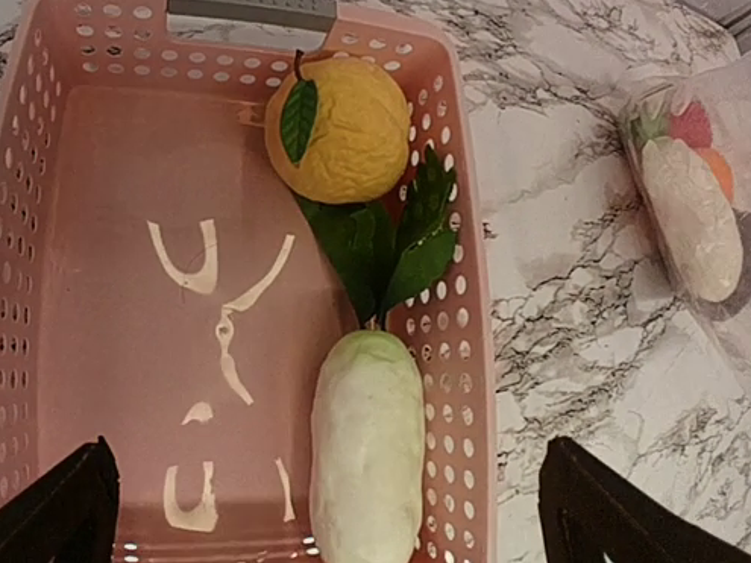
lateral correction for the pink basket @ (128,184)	Left.
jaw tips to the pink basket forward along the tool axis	7.1 inches.
